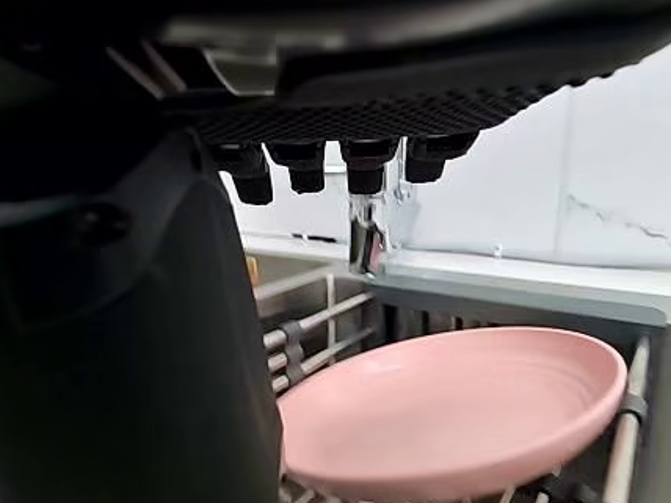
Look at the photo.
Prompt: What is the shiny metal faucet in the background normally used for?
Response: Dispensing water

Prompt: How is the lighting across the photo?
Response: The background is bright, while the gripper in the foreground is very dark.

Prompt: Estimate how far from the lens the plate seen at (452,411) is. I need it in cm.
Response: The depth is 27.1 cm.

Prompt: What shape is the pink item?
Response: It is round and shallow with a raised rim, looking like an oval from this angle.

Prompt: What distance is the point at (652,88) from the camera at? I need it in cm.
Response: Somewhere near 40.3 cm.

